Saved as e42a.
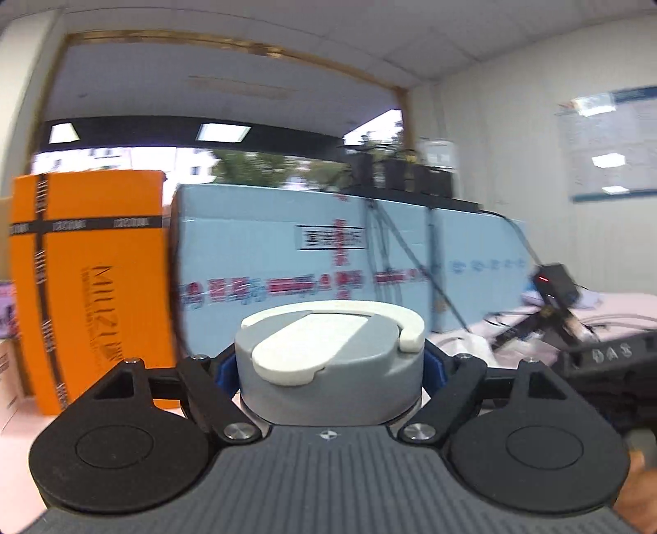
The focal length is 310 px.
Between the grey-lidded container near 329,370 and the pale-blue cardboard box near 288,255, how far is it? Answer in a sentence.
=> They're about 357 mm apart.
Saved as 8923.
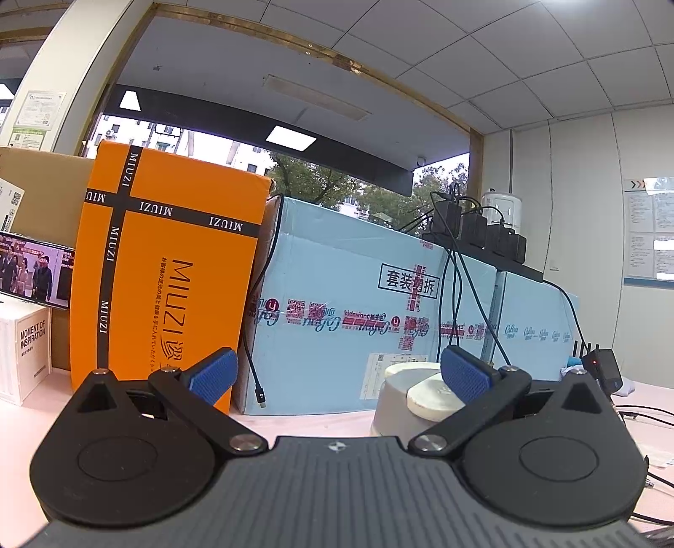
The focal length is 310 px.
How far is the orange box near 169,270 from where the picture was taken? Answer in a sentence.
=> The orange box near 169,270 sits about 297 mm away.
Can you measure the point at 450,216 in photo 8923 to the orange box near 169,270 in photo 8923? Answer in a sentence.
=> My estimate is 481 mm.
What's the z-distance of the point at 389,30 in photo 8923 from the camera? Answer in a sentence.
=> Its depth is about 1706 mm.
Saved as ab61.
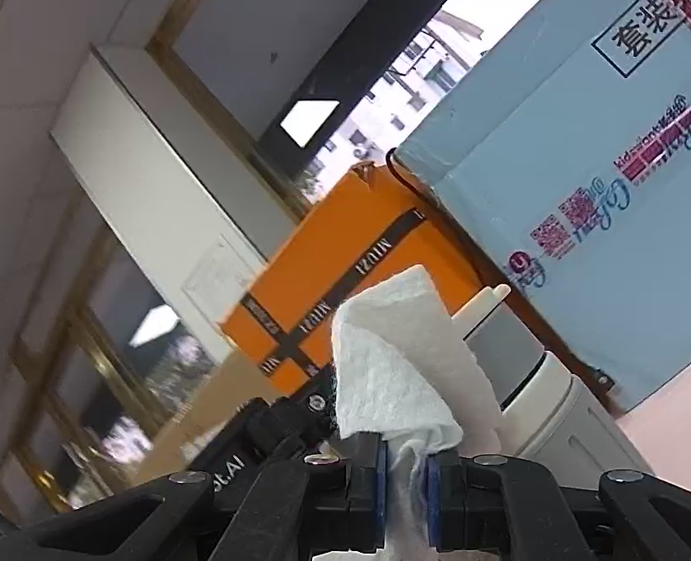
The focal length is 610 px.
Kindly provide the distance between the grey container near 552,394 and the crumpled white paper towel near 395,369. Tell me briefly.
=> roughly 77 mm
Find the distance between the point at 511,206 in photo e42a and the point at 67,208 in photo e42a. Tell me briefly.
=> ~2594 mm
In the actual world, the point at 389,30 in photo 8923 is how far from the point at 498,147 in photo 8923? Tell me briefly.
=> Roughly 1647 mm in a straight line.
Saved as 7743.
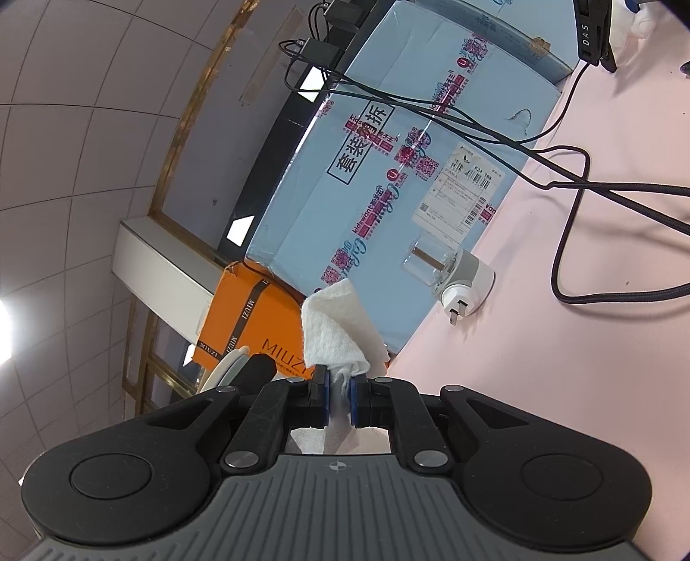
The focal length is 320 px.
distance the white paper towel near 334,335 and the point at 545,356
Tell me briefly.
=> About 117 mm, straight-line.
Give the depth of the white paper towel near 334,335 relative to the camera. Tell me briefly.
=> Approximately 134 mm.
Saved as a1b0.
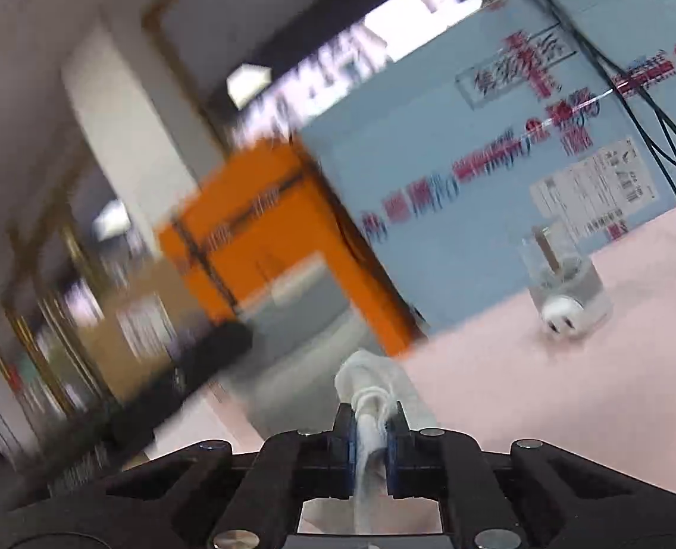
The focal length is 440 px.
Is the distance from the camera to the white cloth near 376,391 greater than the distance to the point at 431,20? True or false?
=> false
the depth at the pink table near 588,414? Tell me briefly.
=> 215 mm.
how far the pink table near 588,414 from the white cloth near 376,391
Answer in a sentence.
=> I'd say 164 mm.
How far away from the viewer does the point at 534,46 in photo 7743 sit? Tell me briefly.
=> Depth: 303 mm.
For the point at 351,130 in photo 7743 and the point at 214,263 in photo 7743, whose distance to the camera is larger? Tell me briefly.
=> The point at 214,263 in photo 7743.
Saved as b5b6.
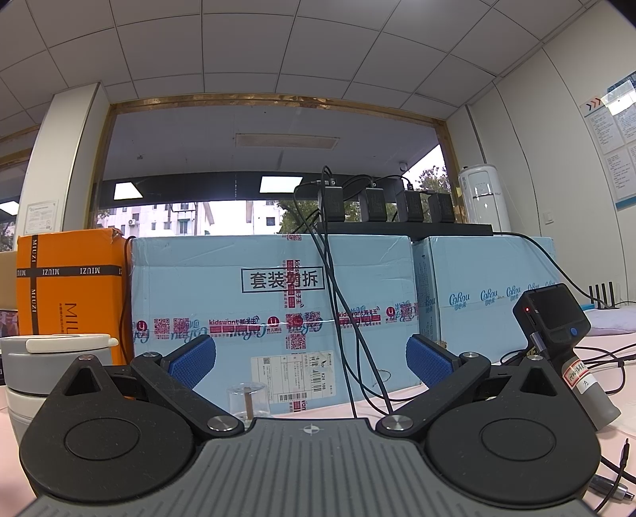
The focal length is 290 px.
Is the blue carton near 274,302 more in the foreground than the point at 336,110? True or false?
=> true
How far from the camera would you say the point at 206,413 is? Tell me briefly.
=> Maybe 62 mm.
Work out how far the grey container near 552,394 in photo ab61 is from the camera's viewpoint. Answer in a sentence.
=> Its depth is about 187 mm.
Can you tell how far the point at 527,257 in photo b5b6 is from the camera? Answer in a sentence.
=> Its depth is about 601 mm.
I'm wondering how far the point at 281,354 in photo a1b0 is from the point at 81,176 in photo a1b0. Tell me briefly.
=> About 3453 mm.
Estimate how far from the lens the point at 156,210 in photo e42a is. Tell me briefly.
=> 307 mm from the camera.
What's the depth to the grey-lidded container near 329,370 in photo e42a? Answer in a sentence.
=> The grey-lidded container near 329,370 in photo e42a sits about 91 mm away.
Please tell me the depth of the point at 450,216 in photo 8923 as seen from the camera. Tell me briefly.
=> Looks like 560 mm.
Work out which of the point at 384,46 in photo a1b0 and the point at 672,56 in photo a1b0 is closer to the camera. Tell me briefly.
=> Closer: the point at 672,56 in photo a1b0
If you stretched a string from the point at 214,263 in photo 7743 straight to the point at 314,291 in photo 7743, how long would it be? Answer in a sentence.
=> It's about 2220 mm.
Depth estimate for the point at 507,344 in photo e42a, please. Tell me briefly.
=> Somewhere near 476 mm.
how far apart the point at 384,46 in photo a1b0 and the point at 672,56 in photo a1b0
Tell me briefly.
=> Roughly 3499 mm in a straight line.
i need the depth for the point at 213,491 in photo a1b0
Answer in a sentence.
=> It's about 75 mm away.
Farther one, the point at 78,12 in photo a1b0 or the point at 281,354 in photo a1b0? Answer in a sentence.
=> That would be the point at 78,12 in photo a1b0.
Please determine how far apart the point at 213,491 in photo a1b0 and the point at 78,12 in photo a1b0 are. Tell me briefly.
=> Looks like 2655 mm.
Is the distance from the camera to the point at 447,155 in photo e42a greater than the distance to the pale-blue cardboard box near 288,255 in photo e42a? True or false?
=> true
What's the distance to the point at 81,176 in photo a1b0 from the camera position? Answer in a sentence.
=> It's 2944 mm away.
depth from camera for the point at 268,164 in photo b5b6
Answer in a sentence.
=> Its depth is about 3720 mm.
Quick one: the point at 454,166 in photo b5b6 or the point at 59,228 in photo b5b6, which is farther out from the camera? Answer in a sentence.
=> The farther one is the point at 454,166 in photo b5b6.
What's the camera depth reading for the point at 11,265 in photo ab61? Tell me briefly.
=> Roughly 3140 mm.
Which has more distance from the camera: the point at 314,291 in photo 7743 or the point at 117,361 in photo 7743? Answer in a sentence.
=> The farther one is the point at 117,361 in photo 7743.
